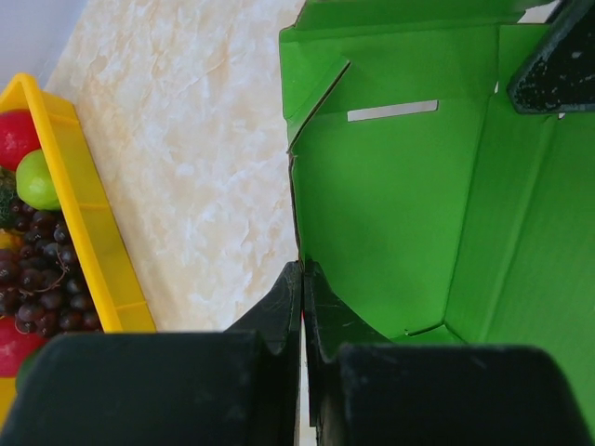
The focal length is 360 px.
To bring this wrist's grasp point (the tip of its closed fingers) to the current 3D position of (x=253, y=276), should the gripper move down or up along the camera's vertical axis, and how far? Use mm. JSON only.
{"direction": "down", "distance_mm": 31}

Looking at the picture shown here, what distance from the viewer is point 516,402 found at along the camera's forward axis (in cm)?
3.0

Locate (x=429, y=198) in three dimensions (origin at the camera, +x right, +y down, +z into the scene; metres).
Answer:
(0.054, -0.011, 0.153)

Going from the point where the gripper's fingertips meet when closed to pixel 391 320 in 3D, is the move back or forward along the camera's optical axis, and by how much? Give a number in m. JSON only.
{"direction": "forward", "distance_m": 0.035}

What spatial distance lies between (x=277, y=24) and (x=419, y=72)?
265 mm

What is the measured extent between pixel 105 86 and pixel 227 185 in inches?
9.21

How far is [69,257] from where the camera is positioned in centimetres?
37.8

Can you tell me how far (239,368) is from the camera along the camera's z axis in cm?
3.3

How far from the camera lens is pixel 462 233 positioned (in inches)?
6.60

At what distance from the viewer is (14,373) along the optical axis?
0.42 meters

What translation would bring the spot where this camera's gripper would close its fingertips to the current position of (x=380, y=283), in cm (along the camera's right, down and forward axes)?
(3.6, 0.9, 2.0)

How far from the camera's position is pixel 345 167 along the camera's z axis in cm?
13.4

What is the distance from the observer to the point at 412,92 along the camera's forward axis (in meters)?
0.13

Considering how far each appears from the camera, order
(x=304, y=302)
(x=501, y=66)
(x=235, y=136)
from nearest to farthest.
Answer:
1. (x=304, y=302)
2. (x=501, y=66)
3. (x=235, y=136)

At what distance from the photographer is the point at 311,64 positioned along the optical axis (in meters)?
0.11

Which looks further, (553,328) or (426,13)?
(553,328)

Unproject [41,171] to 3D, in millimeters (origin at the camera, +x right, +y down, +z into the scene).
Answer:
(-288, -58, 397)

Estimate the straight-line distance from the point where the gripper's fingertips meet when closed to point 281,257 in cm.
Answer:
18.4

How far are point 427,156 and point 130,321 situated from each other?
13.35 inches

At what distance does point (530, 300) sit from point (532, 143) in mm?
63

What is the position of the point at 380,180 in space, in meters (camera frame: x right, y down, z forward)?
(0.031, -0.017, 0.142)

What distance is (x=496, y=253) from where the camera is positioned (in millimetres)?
155

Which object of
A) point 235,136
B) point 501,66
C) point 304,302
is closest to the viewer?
point 304,302

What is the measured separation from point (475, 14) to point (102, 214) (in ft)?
1.36

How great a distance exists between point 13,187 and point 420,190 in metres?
0.52

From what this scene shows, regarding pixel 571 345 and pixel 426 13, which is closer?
pixel 426 13

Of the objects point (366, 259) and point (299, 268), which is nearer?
point (299, 268)
